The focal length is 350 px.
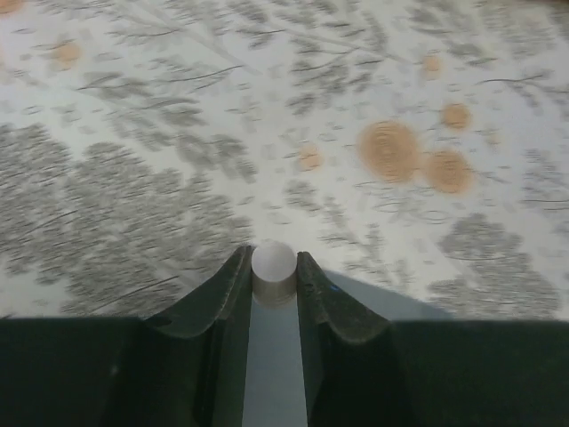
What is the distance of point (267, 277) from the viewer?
131 millimetres

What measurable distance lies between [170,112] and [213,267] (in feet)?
0.292

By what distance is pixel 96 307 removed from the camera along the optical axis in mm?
173

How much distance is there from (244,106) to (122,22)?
83 mm

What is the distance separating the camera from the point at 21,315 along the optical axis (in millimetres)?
167

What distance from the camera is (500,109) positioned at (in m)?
0.233

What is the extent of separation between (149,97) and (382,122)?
138mm

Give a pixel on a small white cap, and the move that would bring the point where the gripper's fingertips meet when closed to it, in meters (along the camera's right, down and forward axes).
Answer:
(273, 263), offset (0.000, 0.000, -0.015)

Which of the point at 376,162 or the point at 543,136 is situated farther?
the point at 543,136

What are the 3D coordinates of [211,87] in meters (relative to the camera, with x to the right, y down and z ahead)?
(-0.038, -0.074, 0.199)

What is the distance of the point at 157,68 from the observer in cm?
19.5

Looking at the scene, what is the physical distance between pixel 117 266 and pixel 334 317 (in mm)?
138

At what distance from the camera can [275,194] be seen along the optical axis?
19.7cm

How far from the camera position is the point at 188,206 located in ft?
0.616

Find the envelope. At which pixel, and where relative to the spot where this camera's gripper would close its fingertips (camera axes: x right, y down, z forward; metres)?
(391, 302), offset (0.067, 0.032, 0.051)

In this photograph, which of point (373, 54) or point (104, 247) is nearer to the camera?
point (104, 247)

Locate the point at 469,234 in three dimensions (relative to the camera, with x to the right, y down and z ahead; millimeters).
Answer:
(120, 11, 215)

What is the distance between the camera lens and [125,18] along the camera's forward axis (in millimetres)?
196

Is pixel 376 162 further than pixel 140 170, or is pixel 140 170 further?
pixel 376 162
